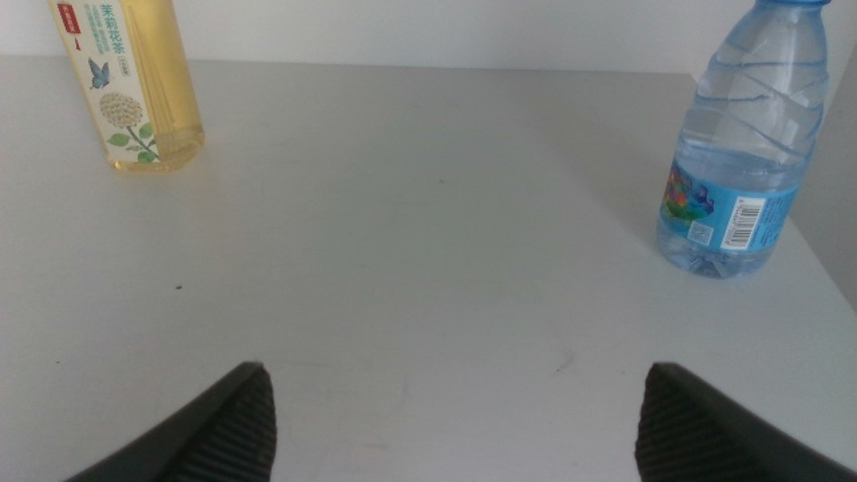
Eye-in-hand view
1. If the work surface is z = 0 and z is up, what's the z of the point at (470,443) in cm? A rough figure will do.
0 centimeters
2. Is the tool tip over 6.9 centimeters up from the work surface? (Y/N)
Y
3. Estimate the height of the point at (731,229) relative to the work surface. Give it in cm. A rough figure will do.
4 centimeters
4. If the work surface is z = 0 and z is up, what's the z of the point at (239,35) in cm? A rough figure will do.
3 centimeters
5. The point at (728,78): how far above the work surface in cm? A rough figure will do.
11 centimeters
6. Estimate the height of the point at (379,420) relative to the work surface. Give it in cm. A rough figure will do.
0 centimeters
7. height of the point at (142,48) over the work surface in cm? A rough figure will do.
9 centimeters
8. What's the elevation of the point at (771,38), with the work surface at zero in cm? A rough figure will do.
13 centimeters
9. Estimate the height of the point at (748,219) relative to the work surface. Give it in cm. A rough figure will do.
5 centimeters
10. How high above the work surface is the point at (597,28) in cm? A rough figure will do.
4 centimeters
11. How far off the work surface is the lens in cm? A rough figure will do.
22 centimeters
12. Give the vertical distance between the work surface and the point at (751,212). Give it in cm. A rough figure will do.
5 centimeters
